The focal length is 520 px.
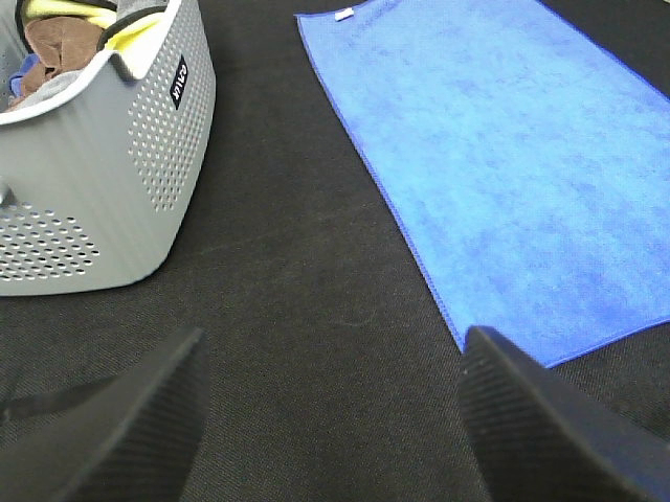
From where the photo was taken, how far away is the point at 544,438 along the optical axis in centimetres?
8.1

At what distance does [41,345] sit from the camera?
16.33 inches

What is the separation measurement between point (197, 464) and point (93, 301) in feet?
0.57

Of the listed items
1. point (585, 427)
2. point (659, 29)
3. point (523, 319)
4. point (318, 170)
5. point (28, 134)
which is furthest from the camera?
point (659, 29)

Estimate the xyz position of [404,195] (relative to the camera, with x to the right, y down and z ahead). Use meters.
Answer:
(0.068, -0.032, 0.494)

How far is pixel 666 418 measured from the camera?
347mm

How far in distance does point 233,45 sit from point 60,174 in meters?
0.41

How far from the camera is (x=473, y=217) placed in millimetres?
472

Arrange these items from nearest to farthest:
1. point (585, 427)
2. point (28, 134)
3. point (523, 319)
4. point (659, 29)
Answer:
point (585, 427), point (28, 134), point (523, 319), point (659, 29)

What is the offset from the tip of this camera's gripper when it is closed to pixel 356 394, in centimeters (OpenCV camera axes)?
(1.7, 8.8, 25.1)

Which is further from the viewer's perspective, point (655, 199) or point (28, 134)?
point (655, 199)

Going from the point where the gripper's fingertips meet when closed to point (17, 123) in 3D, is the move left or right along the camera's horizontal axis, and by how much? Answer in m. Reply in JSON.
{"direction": "left", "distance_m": 0.181}

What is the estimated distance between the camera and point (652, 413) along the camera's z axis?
350mm

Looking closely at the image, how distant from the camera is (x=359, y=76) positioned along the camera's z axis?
625mm

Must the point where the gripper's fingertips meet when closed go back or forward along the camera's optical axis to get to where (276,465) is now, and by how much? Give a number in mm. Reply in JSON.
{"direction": "forward", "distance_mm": 223}

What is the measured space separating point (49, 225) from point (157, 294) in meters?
0.10

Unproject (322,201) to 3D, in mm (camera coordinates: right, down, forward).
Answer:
(-10, -26, 496)

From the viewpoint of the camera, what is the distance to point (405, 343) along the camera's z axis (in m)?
0.40

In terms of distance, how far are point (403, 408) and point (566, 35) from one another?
52.6cm

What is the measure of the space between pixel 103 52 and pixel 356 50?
1.263ft

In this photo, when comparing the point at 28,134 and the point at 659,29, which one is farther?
the point at 659,29

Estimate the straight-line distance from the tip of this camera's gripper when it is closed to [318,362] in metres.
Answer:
0.28

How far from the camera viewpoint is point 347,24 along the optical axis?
703 mm

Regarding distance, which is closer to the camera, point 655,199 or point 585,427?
point 585,427

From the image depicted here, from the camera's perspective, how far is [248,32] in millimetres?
707

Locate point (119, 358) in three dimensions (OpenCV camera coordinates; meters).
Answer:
(-0.165, 0.101, 0.403)

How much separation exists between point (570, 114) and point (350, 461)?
42.1cm
